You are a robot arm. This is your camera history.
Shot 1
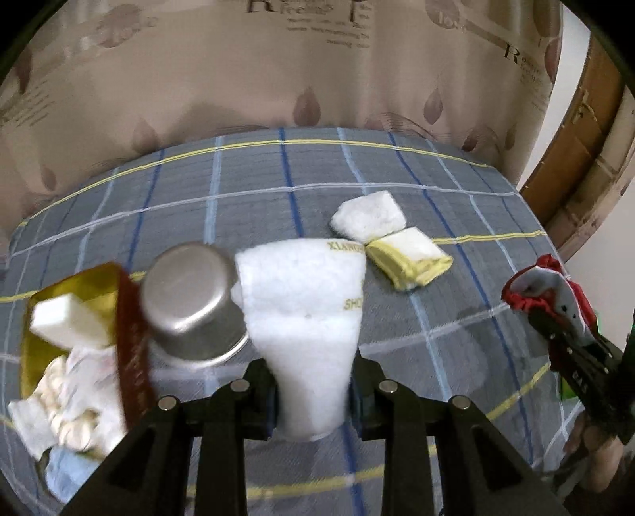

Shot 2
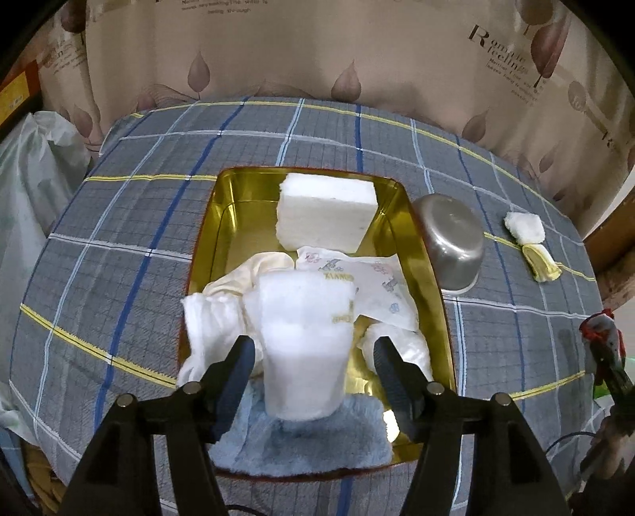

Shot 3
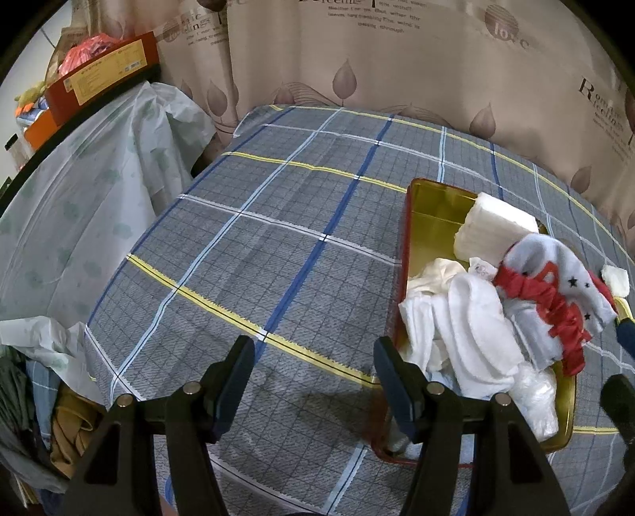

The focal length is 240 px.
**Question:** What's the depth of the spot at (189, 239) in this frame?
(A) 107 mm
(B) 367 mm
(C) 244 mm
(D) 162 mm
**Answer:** C

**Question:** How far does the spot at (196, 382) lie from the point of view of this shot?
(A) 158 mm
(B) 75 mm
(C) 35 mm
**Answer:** B

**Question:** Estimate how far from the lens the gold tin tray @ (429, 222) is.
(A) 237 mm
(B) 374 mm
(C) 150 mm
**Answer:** A

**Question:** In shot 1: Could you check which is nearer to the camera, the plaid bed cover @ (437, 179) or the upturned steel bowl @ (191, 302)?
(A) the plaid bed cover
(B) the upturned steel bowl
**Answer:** B

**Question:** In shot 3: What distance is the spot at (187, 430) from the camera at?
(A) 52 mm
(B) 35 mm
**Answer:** A

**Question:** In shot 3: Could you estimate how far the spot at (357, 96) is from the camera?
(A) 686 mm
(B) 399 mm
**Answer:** B

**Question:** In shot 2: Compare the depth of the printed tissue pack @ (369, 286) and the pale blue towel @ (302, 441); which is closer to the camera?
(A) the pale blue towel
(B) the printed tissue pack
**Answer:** A

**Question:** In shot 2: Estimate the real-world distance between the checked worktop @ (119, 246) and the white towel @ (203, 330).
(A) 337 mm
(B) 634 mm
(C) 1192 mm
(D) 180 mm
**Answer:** D

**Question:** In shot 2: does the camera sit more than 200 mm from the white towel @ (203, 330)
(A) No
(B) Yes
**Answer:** A

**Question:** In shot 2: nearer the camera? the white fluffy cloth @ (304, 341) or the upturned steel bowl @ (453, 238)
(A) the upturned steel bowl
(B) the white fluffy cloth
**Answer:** B

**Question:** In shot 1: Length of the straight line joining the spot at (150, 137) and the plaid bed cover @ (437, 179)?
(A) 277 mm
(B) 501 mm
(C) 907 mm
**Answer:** B

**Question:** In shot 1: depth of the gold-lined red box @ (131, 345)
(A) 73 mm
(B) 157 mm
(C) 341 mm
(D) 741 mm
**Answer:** B

